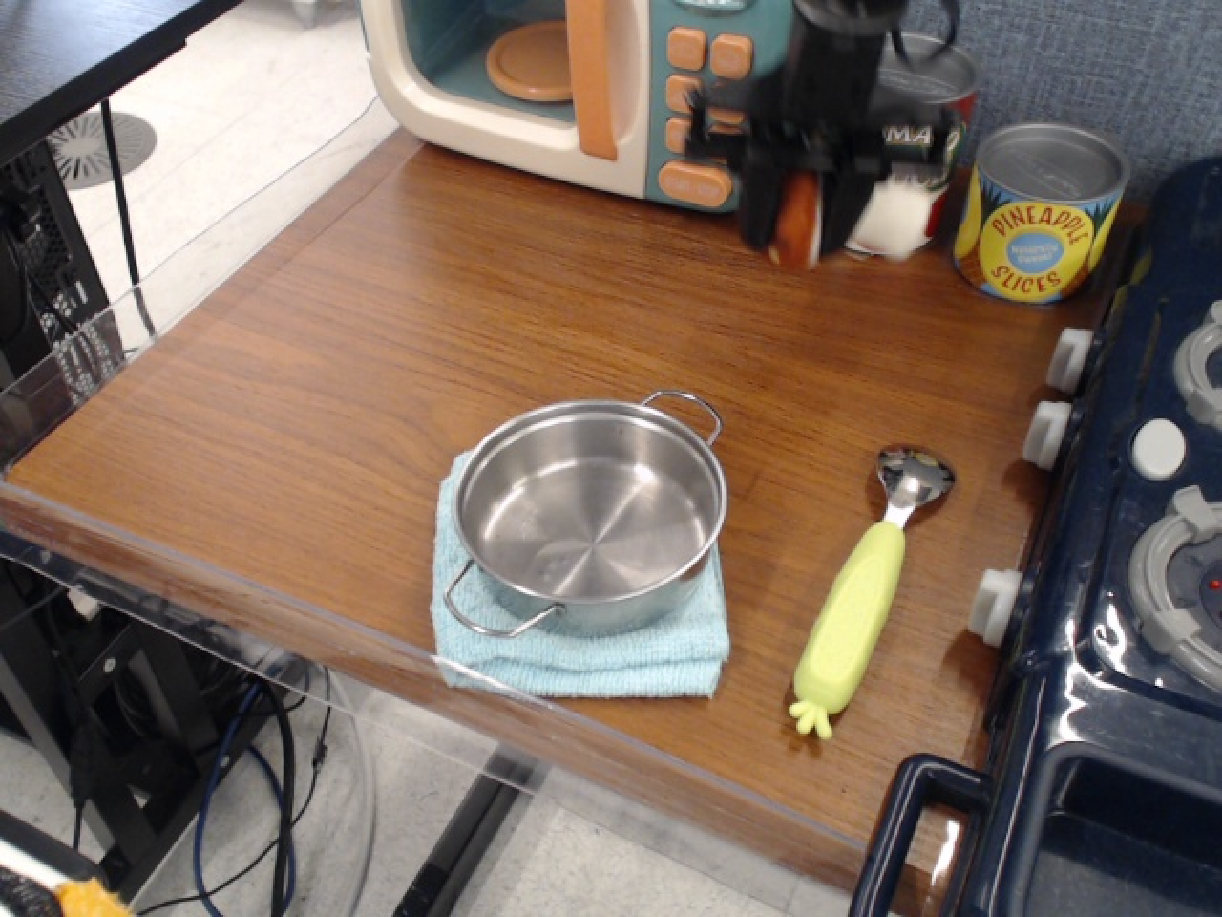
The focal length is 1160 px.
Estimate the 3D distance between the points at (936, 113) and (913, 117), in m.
0.010
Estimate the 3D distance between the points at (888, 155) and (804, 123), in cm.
4.0
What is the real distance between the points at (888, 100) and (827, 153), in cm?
2.9
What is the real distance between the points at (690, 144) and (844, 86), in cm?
6.4
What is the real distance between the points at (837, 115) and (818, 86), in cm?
1.4
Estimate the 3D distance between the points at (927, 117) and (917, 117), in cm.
0.4
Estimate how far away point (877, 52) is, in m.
0.403
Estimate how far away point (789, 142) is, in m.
0.448
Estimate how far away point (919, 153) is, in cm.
44.8
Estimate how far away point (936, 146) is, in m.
0.441
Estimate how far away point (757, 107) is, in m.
0.431
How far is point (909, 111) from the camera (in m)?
0.434
